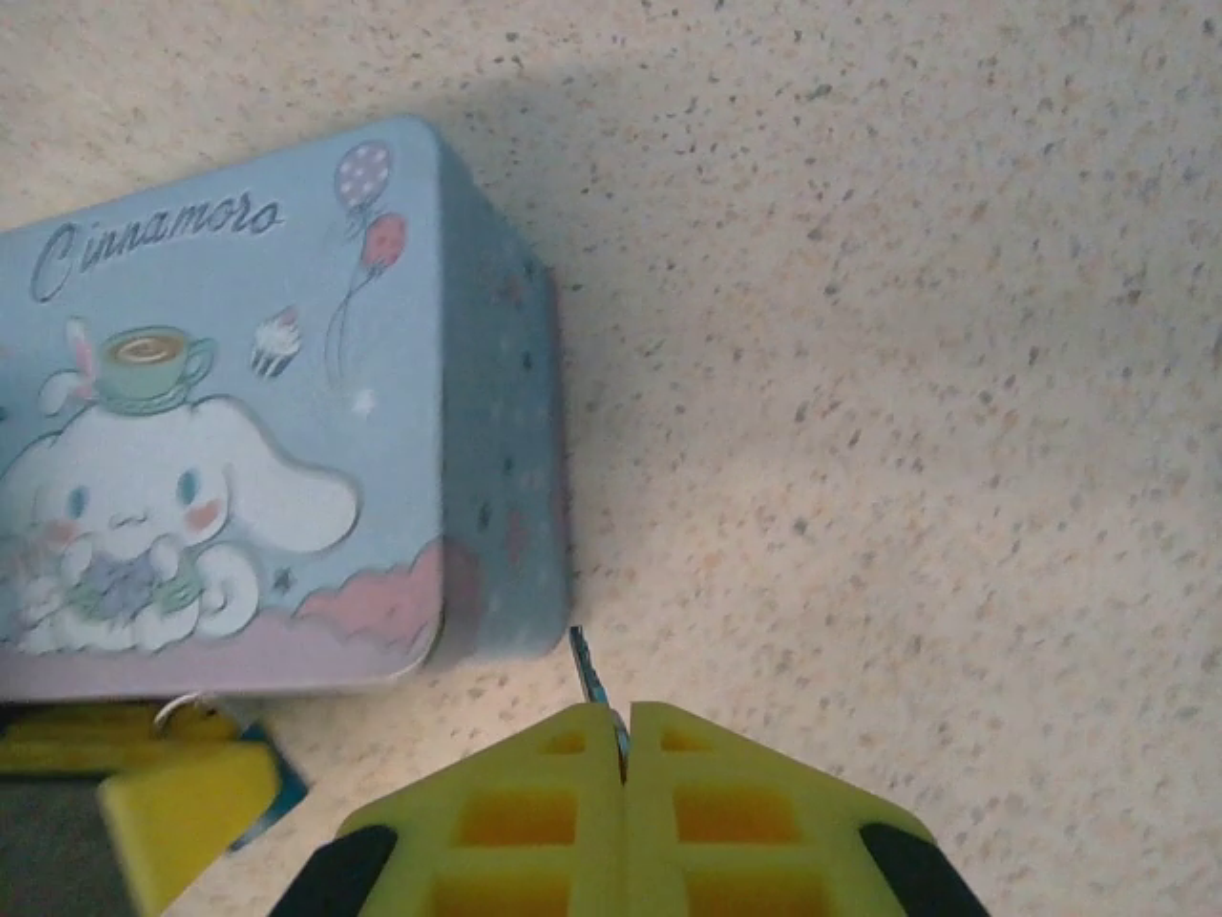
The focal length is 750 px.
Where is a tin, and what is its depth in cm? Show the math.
Location: (230, 383)
Opposite edges: (266, 155), (287, 691)
Span in the image = sqrt((287 - 266)**2 + (691 - 155)**2) = 536 px
Physical span ~ 12.3 cm
Distance = focal length * physical span / span in the image = 750 * 12.3 / 536 = 17.2 cm
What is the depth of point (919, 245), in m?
0.206
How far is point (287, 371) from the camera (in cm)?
16.8
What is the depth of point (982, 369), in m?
0.197
